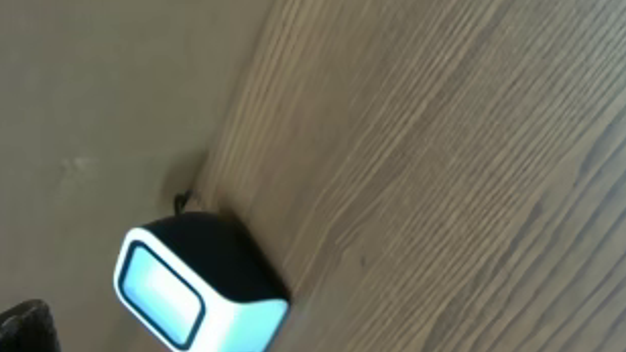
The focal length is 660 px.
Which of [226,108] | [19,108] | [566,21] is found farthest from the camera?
[226,108]

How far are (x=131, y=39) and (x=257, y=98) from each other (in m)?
0.12

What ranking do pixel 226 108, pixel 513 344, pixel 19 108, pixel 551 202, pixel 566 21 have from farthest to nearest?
pixel 226 108 → pixel 19 108 → pixel 513 344 → pixel 551 202 → pixel 566 21

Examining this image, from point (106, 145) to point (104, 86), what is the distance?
0.07 metres

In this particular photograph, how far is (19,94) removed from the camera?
18.14 inches

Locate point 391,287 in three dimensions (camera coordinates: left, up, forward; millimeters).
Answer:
(-54, -74, 455)

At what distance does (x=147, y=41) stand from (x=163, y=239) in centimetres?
15.4

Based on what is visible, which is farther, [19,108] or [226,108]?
[226,108]

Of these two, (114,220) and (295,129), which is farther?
(114,220)

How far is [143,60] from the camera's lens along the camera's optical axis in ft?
1.61

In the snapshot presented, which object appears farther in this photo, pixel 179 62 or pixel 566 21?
pixel 179 62

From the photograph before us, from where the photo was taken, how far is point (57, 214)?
0.58m

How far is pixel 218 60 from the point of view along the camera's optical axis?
20.87 inches

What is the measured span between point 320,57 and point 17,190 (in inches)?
10.12

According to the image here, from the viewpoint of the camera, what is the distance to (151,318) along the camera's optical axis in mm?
566

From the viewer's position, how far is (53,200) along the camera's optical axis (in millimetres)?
566

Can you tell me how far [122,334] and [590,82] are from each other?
2.142 feet

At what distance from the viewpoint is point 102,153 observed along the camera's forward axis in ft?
1.81

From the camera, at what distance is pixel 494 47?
358mm

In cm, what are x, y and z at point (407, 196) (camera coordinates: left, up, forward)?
(-6.2, -1.2, 42.9)

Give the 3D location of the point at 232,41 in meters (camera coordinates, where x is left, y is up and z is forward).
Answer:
(0.063, 0.107, 0.522)

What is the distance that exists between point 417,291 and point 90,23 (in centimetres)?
27.8

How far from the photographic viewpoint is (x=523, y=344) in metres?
0.38
